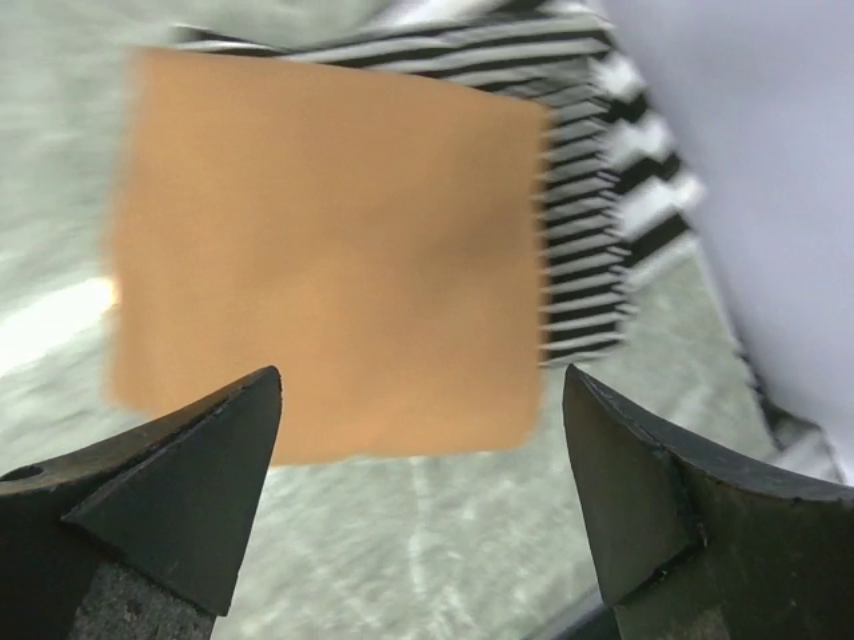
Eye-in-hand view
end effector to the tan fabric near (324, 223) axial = 9.6 cm
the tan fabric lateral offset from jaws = 4.5 cm to the left
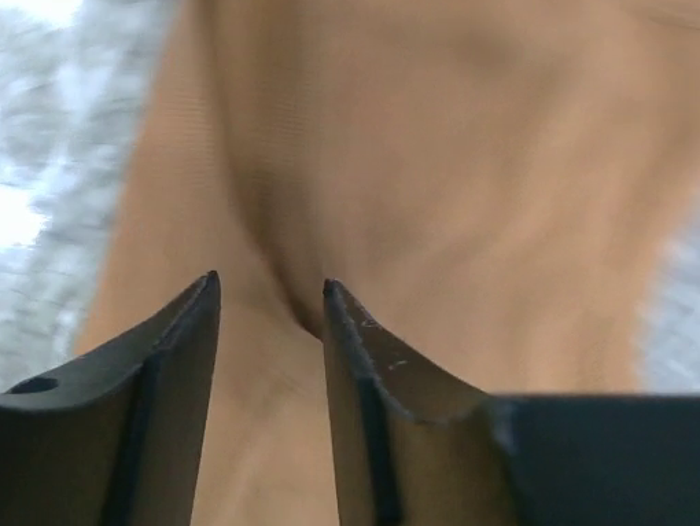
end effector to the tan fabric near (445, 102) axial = 7.7 cm
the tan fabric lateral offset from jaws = 6.0 cm to the right
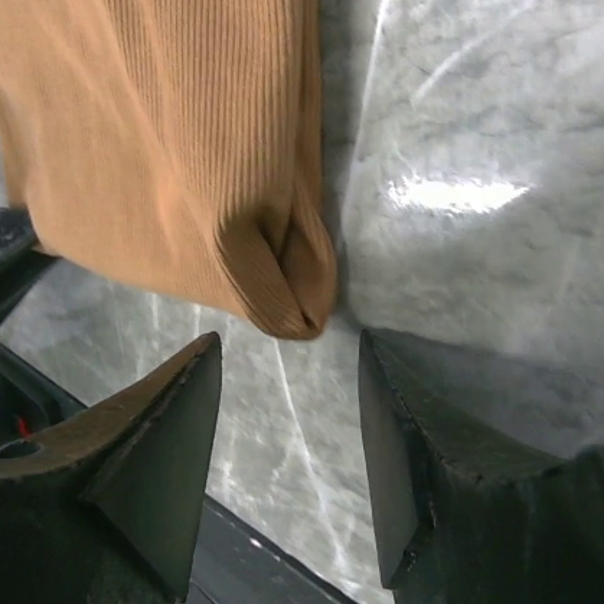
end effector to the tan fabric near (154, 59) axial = 4.3 cm
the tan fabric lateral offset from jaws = 3.1 cm to the left
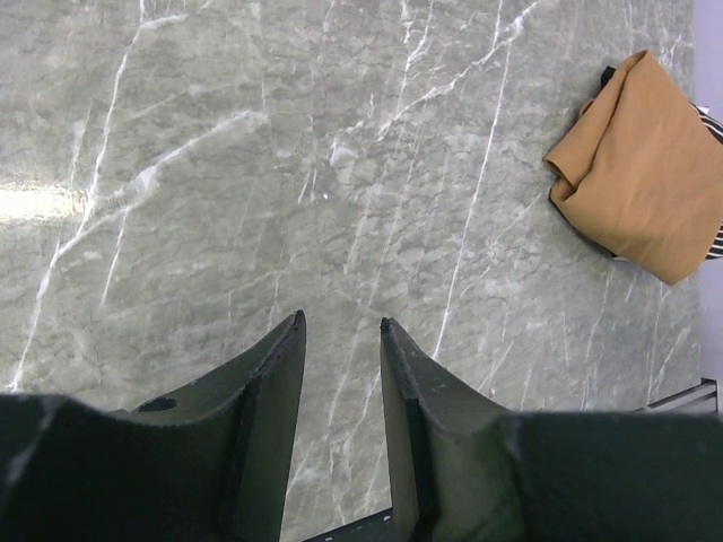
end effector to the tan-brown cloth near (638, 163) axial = 28.9 cm
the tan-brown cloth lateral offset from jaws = 28.3 cm to the right
